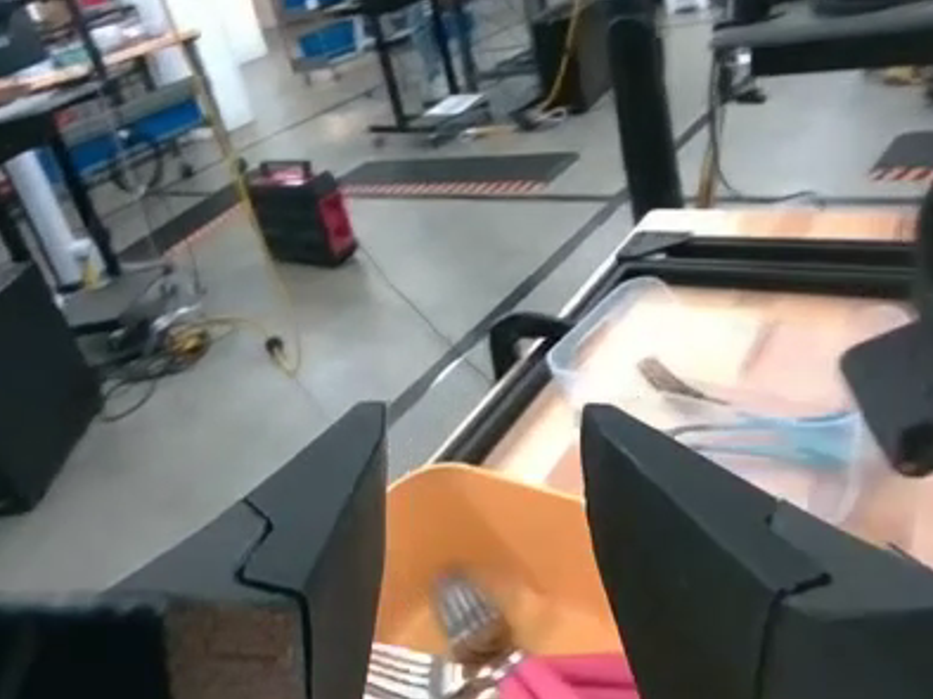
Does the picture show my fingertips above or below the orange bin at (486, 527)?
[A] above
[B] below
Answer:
[A]
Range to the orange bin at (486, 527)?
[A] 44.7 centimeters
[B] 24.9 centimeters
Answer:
[A]
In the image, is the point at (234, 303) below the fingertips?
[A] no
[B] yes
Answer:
[A]
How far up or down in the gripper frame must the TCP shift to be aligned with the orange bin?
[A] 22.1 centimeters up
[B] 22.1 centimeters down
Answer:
[B]
